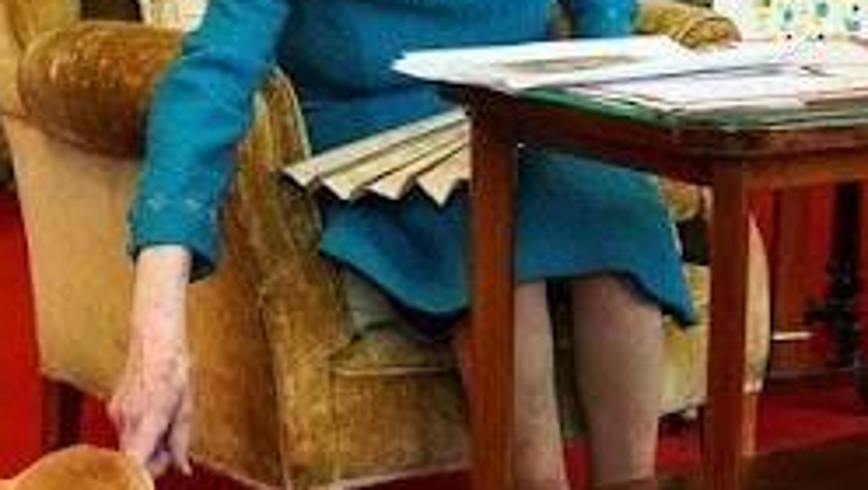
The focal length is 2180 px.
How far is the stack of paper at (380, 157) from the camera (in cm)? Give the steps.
Edge pixels: (289, 180), (469, 120)
True span ≈ 18.7 cm
Apparent span = √((469 - 289)² + (180 - 120)²) = 190 px
Distance from the camera = focal length · true span / apparent span = 2180 · 18.7 / 190 = 214.6 cm
